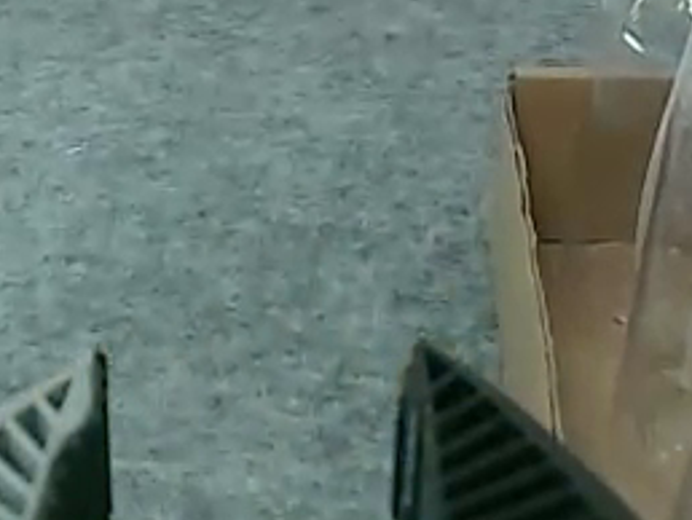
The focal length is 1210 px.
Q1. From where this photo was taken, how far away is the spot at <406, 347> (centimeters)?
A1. 30.1

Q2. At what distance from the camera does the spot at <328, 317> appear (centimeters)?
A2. 30.9

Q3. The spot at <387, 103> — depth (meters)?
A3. 0.381

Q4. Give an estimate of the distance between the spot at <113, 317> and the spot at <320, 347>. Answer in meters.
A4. 0.054

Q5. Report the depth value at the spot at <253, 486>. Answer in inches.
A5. 10.6

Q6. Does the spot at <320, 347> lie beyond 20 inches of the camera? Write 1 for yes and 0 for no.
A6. 0

